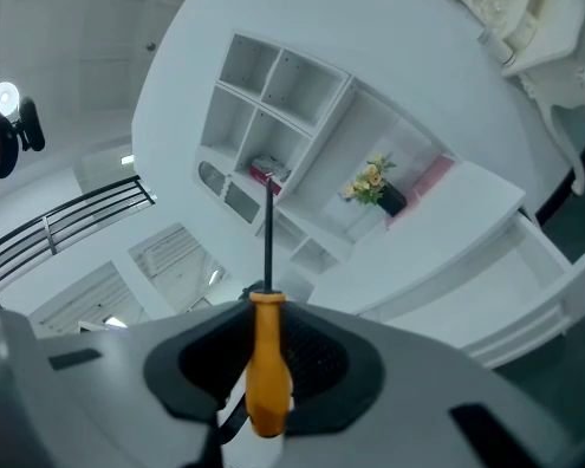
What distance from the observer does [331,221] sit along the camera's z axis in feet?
3.704

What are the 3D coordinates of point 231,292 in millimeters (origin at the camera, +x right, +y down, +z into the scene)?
(-2170, 2141, 6092)

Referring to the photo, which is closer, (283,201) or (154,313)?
(283,201)

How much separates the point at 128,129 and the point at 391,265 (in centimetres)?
480.2

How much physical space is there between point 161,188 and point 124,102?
303.9 centimetres

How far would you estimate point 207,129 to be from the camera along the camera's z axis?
0.929 metres

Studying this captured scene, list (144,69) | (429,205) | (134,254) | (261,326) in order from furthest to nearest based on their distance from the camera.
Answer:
1. (144,69)
2. (134,254)
3. (429,205)
4. (261,326)

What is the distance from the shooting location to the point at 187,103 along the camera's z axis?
1.121 metres

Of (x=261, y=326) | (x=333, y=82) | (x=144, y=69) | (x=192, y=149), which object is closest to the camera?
(x=261, y=326)

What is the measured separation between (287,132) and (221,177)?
1.670 feet

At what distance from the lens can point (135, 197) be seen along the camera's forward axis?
2.110 meters

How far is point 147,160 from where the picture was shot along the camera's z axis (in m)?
1.831

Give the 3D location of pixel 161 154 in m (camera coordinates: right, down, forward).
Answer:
(-1.506, -0.905, 1.614)

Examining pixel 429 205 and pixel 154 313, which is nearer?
pixel 429 205

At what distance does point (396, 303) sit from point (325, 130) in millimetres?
752

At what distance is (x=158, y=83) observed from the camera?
1.116m

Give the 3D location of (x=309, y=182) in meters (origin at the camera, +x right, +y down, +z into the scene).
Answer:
(0.105, -0.316, 1.074)

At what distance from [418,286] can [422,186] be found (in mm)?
483

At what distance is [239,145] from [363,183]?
918mm

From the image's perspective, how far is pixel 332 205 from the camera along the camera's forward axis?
108.4cm

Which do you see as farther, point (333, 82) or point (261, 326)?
point (333, 82)

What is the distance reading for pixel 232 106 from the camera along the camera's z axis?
940 millimetres

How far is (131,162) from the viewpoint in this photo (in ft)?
11.602
